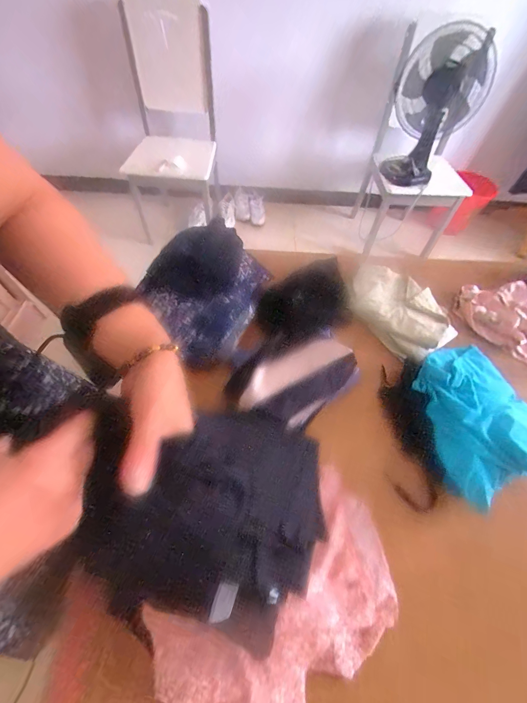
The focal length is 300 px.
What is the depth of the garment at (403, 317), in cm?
77.2
